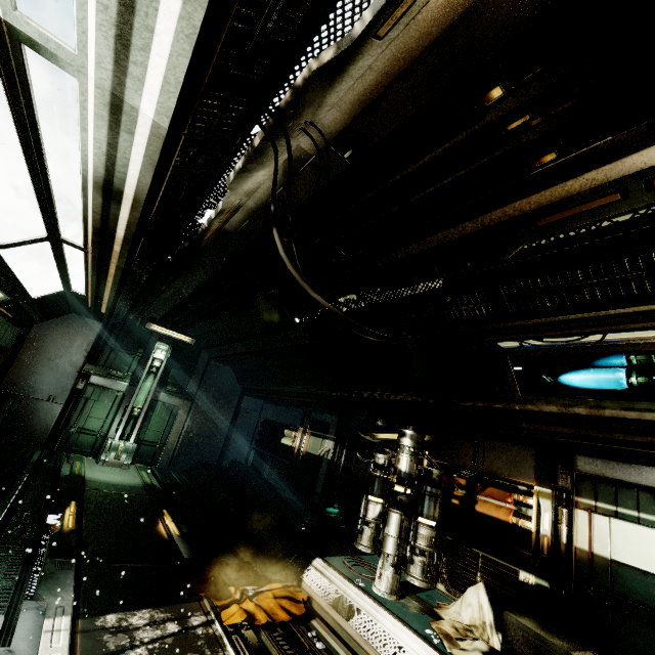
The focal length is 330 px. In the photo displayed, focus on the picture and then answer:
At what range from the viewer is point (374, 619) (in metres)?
4.34

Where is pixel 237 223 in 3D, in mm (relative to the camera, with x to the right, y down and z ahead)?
(-1191, -1382, 4355)

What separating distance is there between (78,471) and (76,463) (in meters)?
0.91

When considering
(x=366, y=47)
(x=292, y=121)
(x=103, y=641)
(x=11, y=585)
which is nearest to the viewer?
(x=366, y=47)

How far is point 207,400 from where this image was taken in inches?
490

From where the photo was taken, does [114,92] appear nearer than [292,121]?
Yes

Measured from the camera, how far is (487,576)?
17.0 feet

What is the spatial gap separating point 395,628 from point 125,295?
7.63 metres

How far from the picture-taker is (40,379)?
9.74 meters

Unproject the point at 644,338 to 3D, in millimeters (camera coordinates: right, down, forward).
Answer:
(3876, 132, 4008)

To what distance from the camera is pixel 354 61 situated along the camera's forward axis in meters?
2.09

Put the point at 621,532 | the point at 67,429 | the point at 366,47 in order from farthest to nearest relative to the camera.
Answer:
the point at 67,429
the point at 621,532
the point at 366,47

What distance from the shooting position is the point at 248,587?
4.75m

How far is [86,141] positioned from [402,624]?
617cm

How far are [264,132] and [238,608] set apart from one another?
5.27 metres

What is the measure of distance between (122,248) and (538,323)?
17.1 feet

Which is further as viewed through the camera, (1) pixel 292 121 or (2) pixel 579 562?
(2) pixel 579 562

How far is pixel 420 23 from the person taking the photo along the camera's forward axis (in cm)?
189

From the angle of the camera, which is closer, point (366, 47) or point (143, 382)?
point (366, 47)

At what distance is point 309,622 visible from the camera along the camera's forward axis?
4.49 meters

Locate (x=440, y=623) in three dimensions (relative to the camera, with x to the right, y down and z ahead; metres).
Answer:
(1.49, 3.90, 4.31)

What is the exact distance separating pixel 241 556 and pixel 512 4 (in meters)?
7.72

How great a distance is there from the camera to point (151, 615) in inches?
149
